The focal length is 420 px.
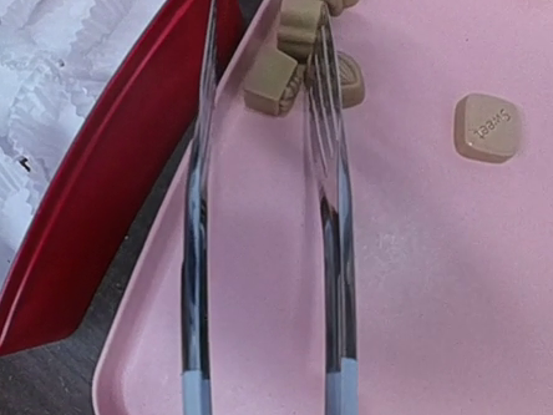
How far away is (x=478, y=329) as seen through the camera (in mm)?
151

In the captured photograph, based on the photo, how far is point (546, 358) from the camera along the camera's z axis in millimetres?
146

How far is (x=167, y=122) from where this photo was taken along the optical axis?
6.23 inches

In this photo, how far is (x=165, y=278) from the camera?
167 millimetres

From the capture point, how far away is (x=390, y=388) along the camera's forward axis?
15.2 cm

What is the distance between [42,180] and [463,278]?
179 mm

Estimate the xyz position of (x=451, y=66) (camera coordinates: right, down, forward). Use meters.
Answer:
(0.075, -0.061, 0.166)

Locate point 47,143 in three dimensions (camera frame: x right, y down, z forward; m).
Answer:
(-0.100, -0.029, 0.166)

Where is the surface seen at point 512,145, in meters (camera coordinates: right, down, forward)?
(0.094, -0.026, 0.150)

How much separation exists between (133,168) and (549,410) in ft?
0.66

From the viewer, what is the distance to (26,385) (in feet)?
0.56

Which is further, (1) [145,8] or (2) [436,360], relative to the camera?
(1) [145,8]

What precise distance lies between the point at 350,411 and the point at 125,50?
17.1cm

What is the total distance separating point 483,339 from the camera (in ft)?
0.49

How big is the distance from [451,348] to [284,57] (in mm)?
129

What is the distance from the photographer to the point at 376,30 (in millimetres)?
171

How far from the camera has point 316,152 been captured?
0.16 metres

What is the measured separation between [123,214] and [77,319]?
0.05m

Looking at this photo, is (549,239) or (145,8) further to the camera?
(145,8)

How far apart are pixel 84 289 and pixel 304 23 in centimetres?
13.8
